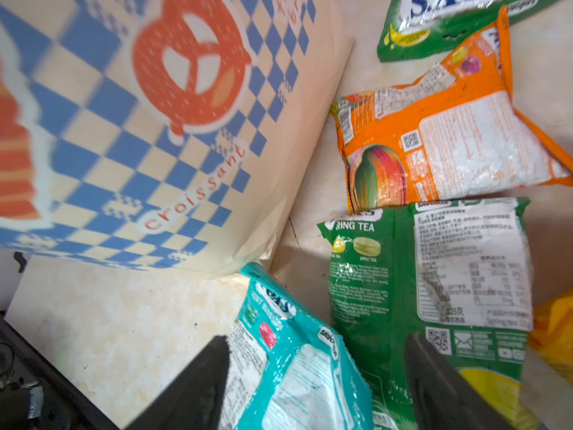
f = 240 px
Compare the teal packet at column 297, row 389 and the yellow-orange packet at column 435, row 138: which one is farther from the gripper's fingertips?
the yellow-orange packet
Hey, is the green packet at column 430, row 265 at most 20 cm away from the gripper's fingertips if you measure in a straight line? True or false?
true
